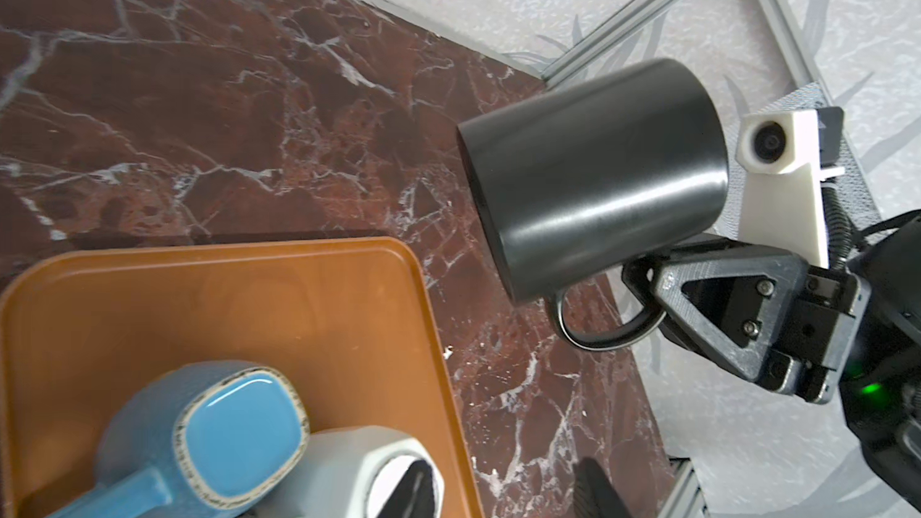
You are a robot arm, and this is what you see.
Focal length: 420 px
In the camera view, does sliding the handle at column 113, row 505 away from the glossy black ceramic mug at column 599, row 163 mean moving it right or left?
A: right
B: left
B: left
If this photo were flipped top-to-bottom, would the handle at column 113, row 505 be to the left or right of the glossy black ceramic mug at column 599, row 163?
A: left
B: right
A: left
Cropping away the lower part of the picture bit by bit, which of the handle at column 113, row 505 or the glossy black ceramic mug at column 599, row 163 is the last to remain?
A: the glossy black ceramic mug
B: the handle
A: the glossy black ceramic mug
